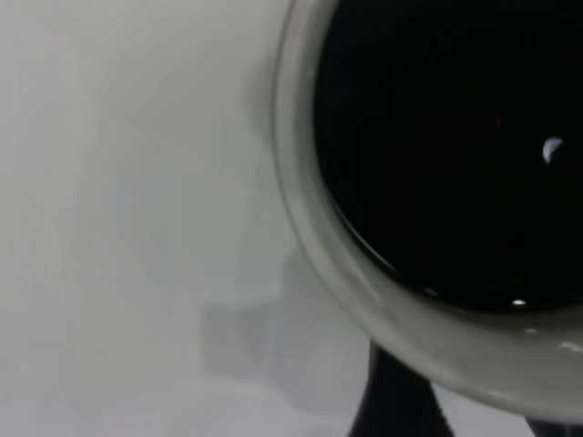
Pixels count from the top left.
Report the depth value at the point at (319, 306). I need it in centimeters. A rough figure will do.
19
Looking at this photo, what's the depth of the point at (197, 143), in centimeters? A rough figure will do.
18
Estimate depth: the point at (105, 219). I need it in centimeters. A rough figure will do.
19
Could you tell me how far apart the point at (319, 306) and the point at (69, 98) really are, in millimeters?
108
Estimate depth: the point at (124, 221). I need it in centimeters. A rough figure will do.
19
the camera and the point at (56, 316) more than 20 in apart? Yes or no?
no
